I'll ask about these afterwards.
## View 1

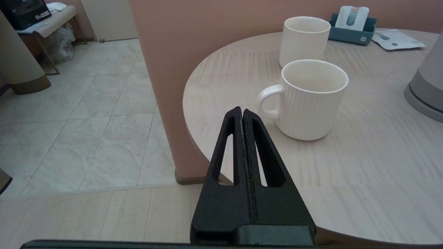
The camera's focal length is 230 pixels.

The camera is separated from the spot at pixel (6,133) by 1.319 m.
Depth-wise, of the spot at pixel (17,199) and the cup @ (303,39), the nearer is the cup @ (303,39).
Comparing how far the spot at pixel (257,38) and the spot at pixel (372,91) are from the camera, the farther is the spot at pixel (257,38).
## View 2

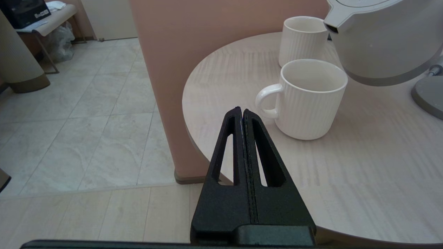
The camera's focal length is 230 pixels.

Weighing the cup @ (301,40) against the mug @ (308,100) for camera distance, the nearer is the mug.
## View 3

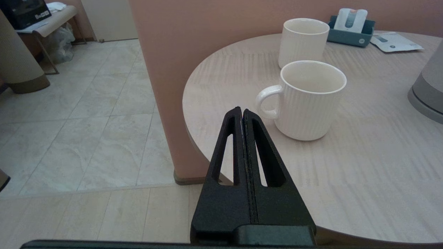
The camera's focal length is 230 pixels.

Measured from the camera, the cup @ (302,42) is 0.440 m away.
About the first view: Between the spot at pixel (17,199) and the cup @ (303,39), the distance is 1.359 m.
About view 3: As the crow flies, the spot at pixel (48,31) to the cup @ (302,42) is 1.840 m.
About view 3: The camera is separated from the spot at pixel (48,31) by 1.570 m.
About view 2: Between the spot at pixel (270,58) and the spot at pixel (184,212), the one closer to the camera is the spot at pixel (270,58).
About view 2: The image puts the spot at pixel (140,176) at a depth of 1.098 m.
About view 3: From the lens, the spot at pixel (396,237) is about 0.240 m away.
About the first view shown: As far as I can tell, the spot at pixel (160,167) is 1.141 m from the camera.
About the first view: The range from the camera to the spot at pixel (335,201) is 0.272 m.
